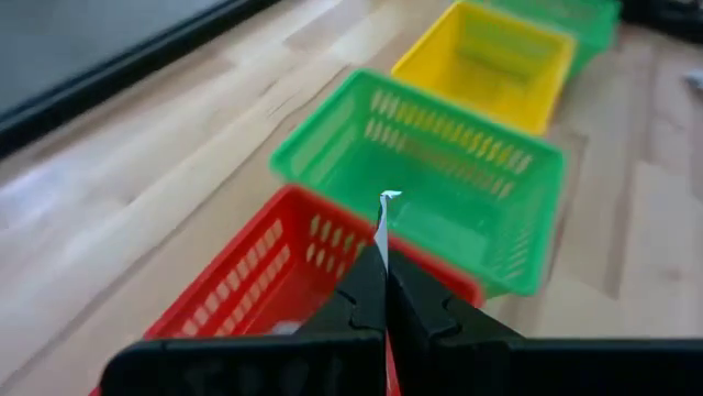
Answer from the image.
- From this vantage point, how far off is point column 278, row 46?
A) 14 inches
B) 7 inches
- A) 14 inches
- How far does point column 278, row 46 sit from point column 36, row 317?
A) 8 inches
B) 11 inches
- B) 11 inches
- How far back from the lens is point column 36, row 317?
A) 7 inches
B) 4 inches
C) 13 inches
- A) 7 inches
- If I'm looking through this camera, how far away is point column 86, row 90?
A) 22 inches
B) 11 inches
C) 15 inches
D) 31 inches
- B) 11 inches
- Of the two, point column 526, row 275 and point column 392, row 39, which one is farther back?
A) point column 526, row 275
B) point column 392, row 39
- B) point column 392, row 39
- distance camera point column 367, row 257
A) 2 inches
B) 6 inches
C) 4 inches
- C) 4 inches
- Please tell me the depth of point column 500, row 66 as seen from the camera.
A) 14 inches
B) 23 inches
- A) 14 inches
